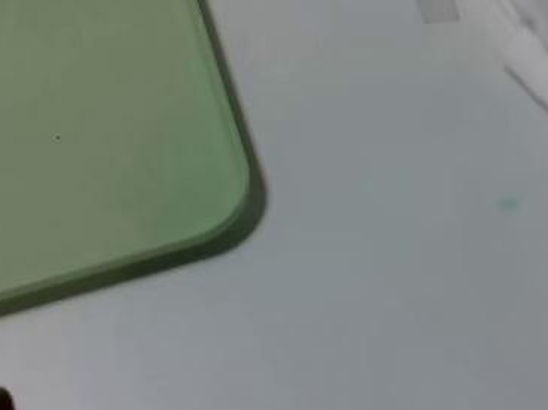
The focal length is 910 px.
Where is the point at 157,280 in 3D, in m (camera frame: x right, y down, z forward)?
(-0.052, 0.034, 0.416)

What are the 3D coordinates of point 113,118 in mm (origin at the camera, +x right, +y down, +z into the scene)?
(-78, -42, 456)

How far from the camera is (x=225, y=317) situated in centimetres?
40.3

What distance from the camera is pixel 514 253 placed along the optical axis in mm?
406

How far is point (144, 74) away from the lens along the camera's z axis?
1.539ft

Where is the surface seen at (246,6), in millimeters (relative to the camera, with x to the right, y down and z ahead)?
(-15, -107, 495)

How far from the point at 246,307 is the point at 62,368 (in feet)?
0.268

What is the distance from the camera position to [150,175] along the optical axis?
1.436 feet

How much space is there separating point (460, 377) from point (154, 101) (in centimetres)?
20.3

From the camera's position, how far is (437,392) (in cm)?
37.6

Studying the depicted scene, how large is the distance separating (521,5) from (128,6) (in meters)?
0.209

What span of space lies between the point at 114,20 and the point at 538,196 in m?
0.237

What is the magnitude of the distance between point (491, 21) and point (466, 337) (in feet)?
0.593

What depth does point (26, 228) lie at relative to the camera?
42.9 cm

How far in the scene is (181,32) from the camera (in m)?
0.481

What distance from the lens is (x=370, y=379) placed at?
0.382 meters

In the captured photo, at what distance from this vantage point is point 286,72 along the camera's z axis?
1.542ft

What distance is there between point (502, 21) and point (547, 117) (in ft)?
0.212
